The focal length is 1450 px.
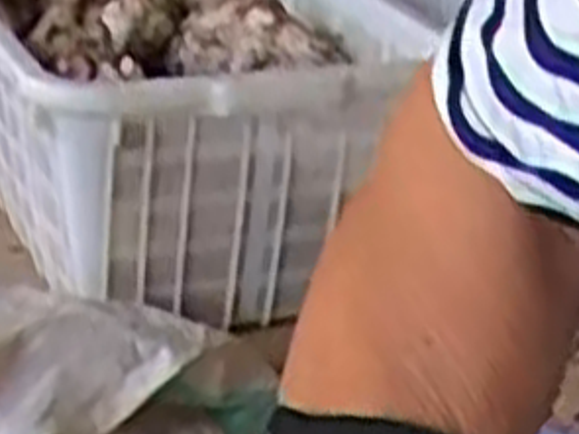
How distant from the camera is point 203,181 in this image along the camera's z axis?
130.8 cm

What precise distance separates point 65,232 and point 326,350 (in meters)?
0.96

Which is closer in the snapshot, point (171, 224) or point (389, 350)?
point (389, 350)

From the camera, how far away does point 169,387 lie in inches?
43.09

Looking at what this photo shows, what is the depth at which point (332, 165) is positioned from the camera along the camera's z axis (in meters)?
1.38

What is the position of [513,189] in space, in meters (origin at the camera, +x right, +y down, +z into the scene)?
(0.058, -0.007, 0.376)

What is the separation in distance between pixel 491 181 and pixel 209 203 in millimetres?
952

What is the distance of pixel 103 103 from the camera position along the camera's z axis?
1238mm

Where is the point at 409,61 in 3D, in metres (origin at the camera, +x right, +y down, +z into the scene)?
(0.119, -0.155, 1.466)

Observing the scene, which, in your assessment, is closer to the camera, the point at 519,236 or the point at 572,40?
the point at 572,40

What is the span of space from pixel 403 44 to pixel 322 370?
1146mm

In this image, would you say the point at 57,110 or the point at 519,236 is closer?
the point at 519,236

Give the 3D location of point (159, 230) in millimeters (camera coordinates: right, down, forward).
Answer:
(-118, 13, 1315)

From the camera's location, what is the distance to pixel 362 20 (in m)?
1.51

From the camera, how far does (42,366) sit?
1.04m

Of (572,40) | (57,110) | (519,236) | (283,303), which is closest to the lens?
(572,40)

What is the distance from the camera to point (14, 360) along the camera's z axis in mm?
1028

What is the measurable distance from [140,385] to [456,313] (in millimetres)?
740

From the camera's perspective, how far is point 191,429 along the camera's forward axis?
1162 mm

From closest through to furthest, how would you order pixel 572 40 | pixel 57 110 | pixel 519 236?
pixel 572 40
pixel 519 236
pixel 57 110

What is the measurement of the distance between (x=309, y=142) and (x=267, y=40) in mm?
193

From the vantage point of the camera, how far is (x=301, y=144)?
135.0 centimetres

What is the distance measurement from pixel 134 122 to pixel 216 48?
0.876ft
